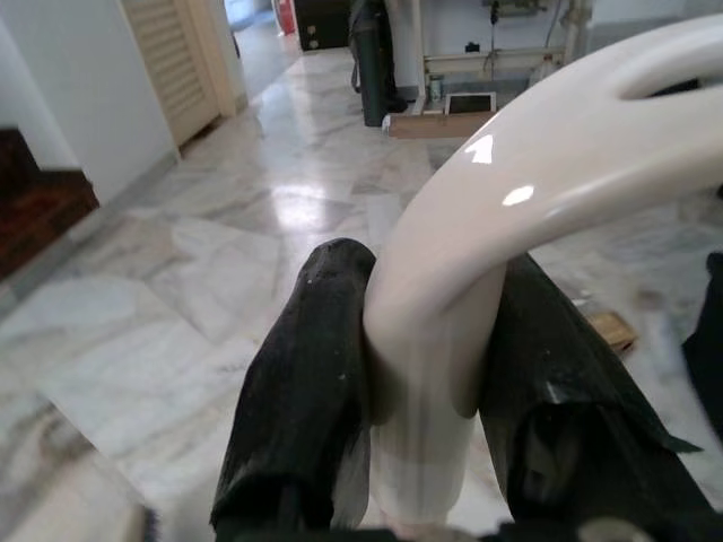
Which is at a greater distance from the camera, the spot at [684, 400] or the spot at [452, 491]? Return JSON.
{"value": "spot at [684, 400]"}
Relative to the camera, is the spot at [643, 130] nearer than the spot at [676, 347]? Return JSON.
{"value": true}
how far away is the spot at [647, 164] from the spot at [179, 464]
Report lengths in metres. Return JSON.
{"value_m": 1.041}
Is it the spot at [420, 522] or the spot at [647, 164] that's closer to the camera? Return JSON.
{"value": "spot at [647, 164]"}
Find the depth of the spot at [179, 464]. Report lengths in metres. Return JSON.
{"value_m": 0.922}
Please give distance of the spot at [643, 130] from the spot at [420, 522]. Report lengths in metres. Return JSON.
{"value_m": 0.090}
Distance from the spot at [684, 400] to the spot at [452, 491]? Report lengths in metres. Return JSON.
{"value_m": 1.012}
